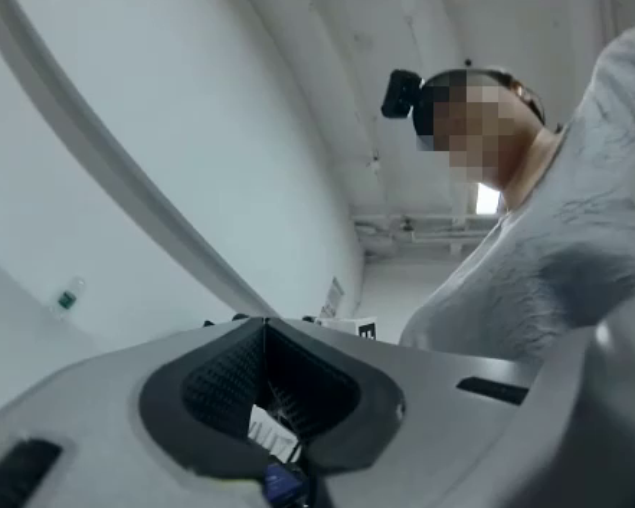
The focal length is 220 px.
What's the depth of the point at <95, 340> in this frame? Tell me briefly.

From where the picture was taken, the point at <95, 340> is about 67.5 cm away.

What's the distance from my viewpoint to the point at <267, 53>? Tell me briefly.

The point at <267, 53> is at a depth of 121.4 cm.

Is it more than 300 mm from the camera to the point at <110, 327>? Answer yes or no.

Yes

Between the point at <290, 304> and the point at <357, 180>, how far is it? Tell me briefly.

The Euclidean distance from the point at <357, 180> to the point at <290, 304> measures 147.3 cm.

